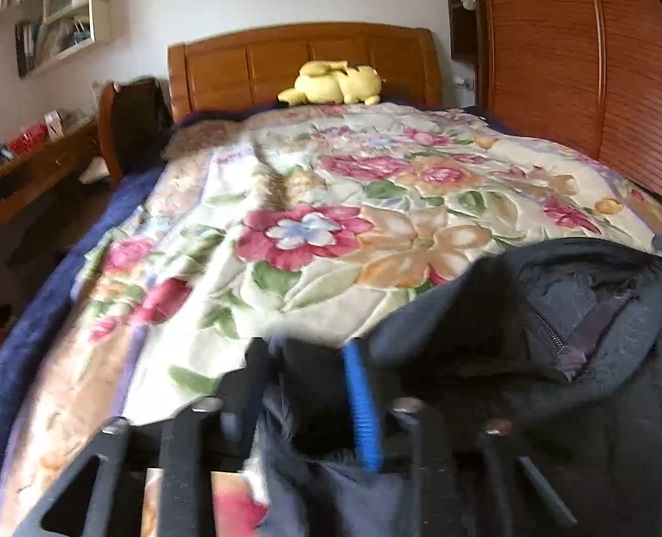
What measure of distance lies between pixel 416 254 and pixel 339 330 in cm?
16.4

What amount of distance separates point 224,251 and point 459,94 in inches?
72.59

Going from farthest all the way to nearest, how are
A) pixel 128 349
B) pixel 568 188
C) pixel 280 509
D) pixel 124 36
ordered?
pixel 124 36 > pixel 568 188 > pixel 128 349 > pixel 280 509

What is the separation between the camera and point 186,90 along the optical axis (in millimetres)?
1233

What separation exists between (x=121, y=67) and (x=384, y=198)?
64.66 inches

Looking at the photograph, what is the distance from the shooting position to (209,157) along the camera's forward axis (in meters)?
0.85

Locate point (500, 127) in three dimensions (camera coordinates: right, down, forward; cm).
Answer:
(73.0, -59.6, 108.1)

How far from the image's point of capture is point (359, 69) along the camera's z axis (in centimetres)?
117.4

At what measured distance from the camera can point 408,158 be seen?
74.6cm

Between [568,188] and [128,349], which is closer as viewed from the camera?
[128,349]

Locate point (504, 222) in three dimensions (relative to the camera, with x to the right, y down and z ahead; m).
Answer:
(0.293, -0.077, 0.461)

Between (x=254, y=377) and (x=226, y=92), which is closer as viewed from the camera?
(x=254, y=377)

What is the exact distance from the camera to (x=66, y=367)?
24.3 cm

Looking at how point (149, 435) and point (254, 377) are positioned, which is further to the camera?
point (254, 377)

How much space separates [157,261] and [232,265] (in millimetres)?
133

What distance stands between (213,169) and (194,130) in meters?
0.49

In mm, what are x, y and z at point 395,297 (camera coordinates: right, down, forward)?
(69, 32, 330)

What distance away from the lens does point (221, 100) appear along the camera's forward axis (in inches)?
50.84

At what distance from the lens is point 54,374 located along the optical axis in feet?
0.76

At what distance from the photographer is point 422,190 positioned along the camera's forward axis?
22.77 inches

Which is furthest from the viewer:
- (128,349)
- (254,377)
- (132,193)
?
(132,193)

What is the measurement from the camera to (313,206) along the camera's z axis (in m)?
0.52

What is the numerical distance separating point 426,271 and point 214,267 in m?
0.27
